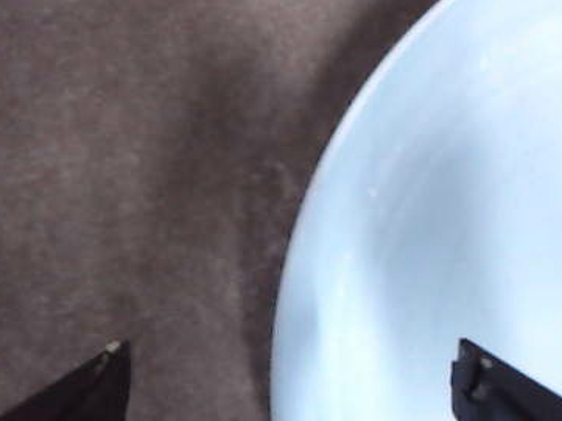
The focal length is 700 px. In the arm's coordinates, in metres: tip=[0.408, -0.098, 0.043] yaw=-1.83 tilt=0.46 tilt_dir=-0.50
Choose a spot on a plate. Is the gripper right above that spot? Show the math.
Plate: at (545, 186)
Spot straight below the gripper: (281, 355)
Gap right in the picture ~ 0.064 m
Gap up in the picture ~ 0.039 m
Picture right, in the arm's axes = (cos(yaw), sin(yaw)) = (cos(-1.83), sin(-1.83)) = (-0.256, -0.967)
Picture up, in the arm's axes = (-sin(yaw), cos(yaw)) = (0.967, -0.256)
Move = gap right * picture right + gap up * picture up = 0.064 * (-0.256, -0.967) + 0.039 * (0.967, -0.256) = (0.021, -0.072) m
Target = tip + move = (0.408, -0.098) + (0.021, -0.072) = (0.429, -0.170) m
Length of the move = sqrt(0.021**2 + (-0.072)**2) = 0.075 m
Lined up (within 0.02 m)? 0.075 >= 0.02, so no
